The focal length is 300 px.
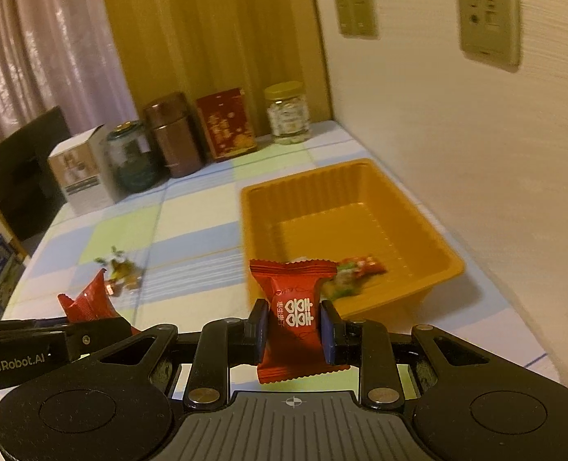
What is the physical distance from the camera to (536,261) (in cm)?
23.2

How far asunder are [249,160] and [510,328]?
24.04 inches

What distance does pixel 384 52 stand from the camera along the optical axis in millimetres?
420

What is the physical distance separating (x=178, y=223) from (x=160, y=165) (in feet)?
0.797

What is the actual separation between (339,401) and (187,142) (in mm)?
710

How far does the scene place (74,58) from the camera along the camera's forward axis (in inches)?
45.34

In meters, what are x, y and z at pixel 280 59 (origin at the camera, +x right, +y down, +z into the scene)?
(-0.010, -0.431, 0.687)

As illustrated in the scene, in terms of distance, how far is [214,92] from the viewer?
70.5cm

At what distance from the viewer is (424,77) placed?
1.132ft

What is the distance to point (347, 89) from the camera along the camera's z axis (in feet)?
2.107

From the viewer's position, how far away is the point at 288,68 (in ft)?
2.316

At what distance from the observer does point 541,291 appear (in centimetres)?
22.9

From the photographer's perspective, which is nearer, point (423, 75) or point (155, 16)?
point (423, 75)

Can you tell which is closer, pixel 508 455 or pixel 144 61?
pixel 508 455

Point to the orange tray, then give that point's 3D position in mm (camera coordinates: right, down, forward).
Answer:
(452,268), at (162, 36, 264)

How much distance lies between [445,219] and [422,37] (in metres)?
0.258

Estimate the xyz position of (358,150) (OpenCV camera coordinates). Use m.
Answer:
(0.161, -0.175, 0.641)

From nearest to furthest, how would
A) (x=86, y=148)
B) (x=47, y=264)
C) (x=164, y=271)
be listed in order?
(x=164, y=271) < (x=47, y=264) < (x=86, y=148)
